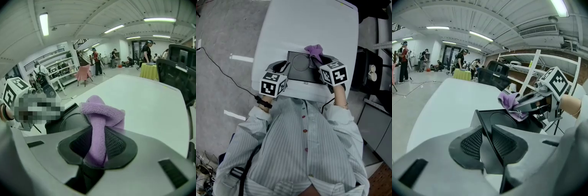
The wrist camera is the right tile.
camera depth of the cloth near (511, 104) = 18.4 centimetres
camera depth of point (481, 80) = 86.9 centimetres
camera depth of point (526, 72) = 183.2 centimetres
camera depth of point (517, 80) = 163.4 centimetres
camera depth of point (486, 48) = 415.0 centimetres
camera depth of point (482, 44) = 365.0 centimetres
